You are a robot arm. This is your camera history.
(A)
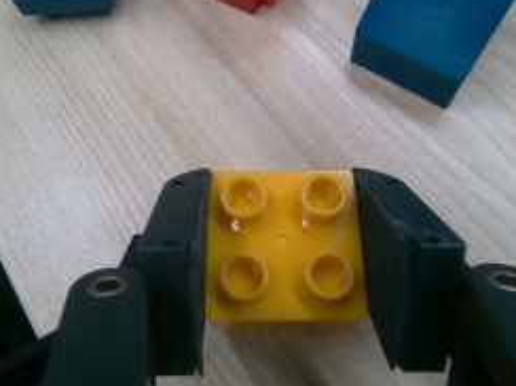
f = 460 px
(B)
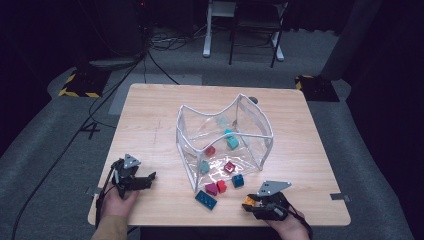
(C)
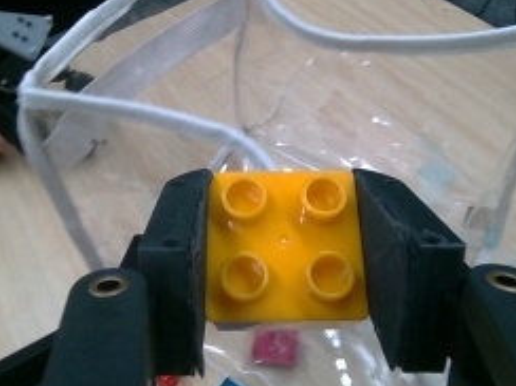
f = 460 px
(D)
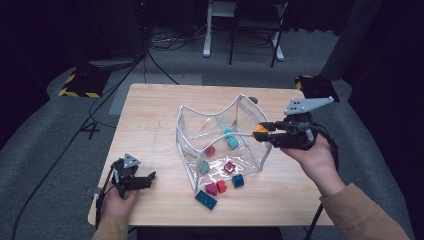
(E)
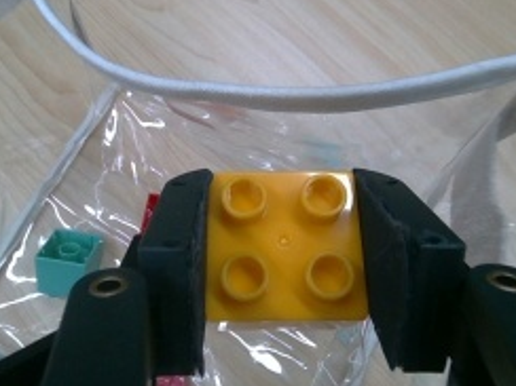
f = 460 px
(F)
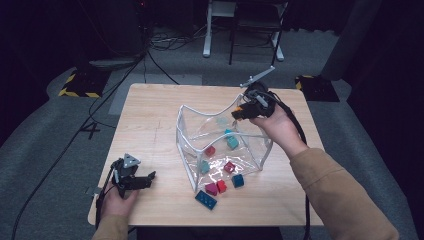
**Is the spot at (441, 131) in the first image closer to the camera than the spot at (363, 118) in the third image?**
yes

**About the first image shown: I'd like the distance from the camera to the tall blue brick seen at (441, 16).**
~11.5 centimeters

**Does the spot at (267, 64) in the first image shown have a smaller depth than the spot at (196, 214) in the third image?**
no

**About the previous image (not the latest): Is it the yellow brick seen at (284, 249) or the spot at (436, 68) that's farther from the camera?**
the spot at (436, 68)

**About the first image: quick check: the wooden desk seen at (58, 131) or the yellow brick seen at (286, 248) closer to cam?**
the yellow brick

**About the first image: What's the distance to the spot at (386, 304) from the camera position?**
~7.8 centimeters

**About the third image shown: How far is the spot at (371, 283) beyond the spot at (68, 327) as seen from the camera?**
~3.3 centimeters

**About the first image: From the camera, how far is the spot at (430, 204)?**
~12.0 centimeters

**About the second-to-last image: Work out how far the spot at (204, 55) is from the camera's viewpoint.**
~35.0 centimeters

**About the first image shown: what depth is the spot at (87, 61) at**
~14.3 centimeters

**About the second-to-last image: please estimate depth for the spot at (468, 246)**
~15.0 centimeters

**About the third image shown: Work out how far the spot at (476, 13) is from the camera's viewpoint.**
~154.4 centimeters

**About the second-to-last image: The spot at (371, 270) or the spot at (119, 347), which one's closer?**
the spot at (119, 347)

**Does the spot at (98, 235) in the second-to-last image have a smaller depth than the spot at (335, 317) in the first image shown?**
no

